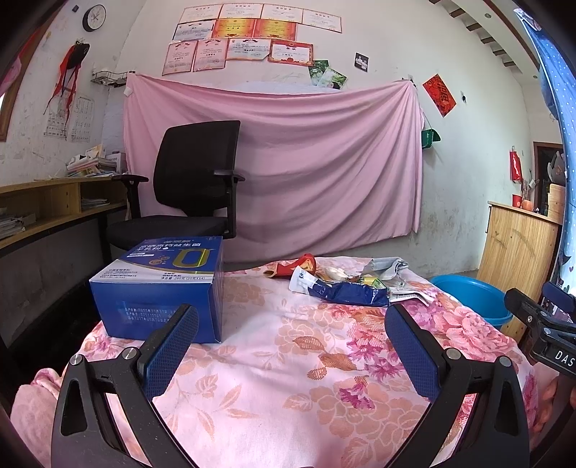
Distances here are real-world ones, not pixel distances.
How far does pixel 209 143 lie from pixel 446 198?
1743 mm

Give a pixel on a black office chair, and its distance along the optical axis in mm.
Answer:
(194, 187), 958 mm

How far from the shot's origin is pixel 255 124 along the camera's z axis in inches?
40.79

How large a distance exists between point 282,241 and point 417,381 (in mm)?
1178

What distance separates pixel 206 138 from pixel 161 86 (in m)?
0.472

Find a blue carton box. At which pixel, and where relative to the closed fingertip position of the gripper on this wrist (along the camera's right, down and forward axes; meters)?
(158, 288), offset (-0.122, 0.008, 0.049)

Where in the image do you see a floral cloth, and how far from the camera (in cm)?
(288, 378), 16.4 cm

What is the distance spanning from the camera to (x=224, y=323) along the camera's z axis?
247mm

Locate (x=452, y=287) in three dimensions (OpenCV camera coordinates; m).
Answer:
(0.485, 0.133, 0.518)

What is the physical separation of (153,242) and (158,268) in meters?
0.126

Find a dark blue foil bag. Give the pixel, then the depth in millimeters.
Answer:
(346, 292), 308 millimeters

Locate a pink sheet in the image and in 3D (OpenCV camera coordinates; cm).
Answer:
[306, 162], at (9.5, -43.8, 115.0)

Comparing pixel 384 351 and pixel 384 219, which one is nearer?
pixel 384 351

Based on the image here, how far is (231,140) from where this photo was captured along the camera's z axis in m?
0.927

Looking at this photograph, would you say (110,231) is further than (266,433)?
Yes

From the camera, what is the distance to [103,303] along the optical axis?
0.167m

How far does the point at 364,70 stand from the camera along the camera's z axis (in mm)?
1087

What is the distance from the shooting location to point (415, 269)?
1.561 metres

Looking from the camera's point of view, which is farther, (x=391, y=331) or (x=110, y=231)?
(x=110, y=231)

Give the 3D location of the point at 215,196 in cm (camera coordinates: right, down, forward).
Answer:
(-33.6, -21.4, 96.6)

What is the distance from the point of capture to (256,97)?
3.291ft

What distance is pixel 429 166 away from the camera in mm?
1351
